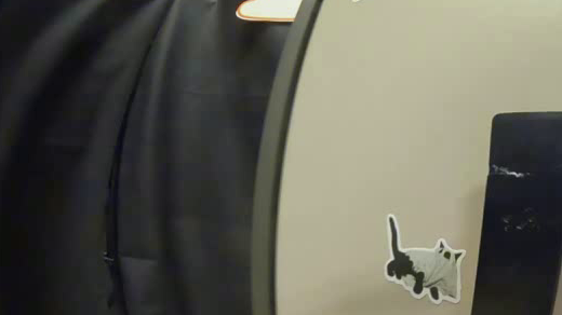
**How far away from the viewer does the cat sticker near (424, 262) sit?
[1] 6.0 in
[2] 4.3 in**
[1] 6.0 in

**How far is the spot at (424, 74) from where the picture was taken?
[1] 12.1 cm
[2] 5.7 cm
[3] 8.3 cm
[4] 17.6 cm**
[4] 17.6 cm

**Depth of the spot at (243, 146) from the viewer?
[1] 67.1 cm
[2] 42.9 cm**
[1] 67.1 cm

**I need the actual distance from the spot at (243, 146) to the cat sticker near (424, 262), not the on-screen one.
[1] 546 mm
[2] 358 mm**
[1] 546 mm

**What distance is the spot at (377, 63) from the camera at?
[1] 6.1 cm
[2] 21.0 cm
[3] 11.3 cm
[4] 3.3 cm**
[2] 21.0 cm

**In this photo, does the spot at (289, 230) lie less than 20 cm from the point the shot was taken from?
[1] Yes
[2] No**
[2] No

